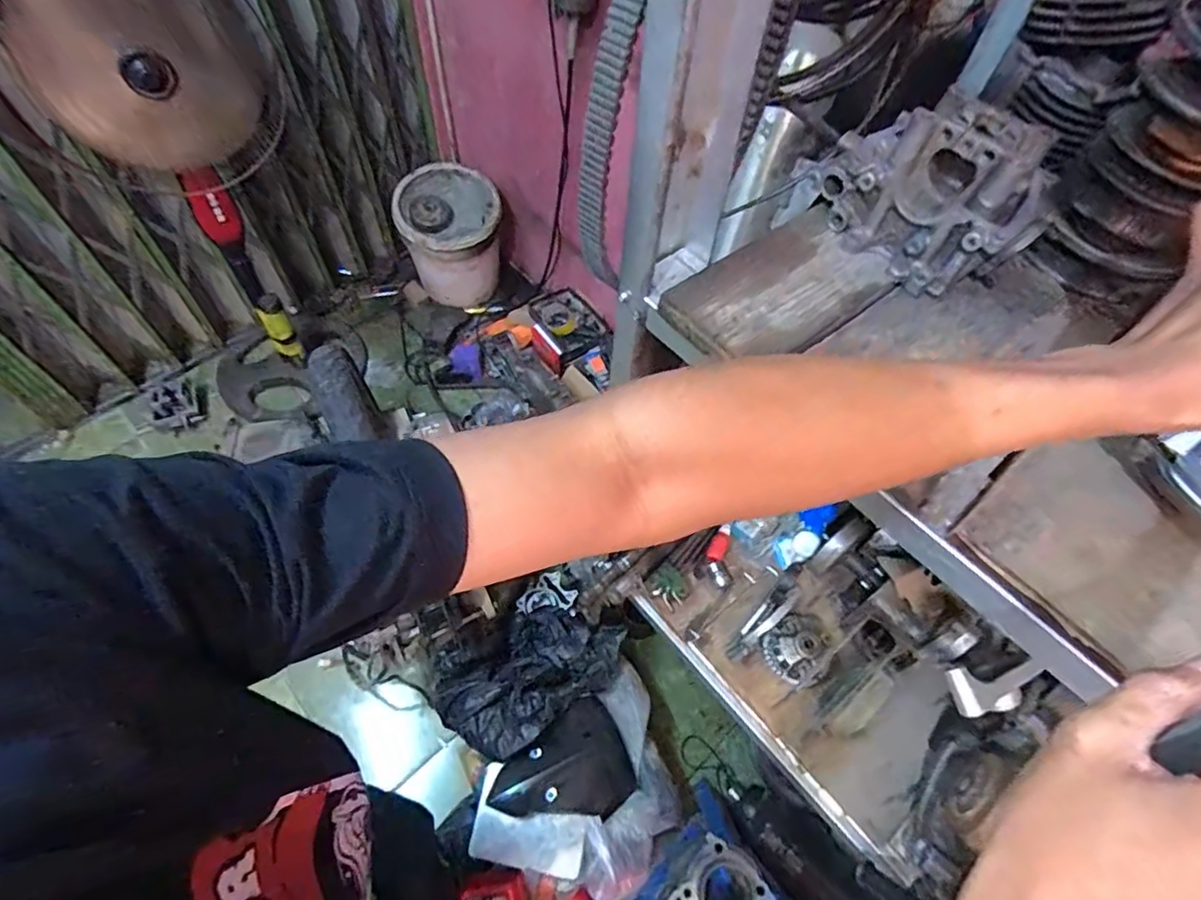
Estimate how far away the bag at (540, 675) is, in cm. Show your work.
Edges: (463, 739), (623, 625)
Real size ~ 39.5 cm
Apparent size = sqrt((623 - 463)**2 + (739 - 625)**2) = 196 px
Focal length ~ 590 px
Depth = focal length * real size / apparent size = 590 * 39.5 / 196 = 118.9 cm
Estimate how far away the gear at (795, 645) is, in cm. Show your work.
Edges: (794, 612), (794, 686)
Real size ~ 11.1 cm
Apparent size = 686 - 612 = 74 px
Depth = focal length * real size / apparent size = 590 * 11.1 / 74 = 88.5 cm
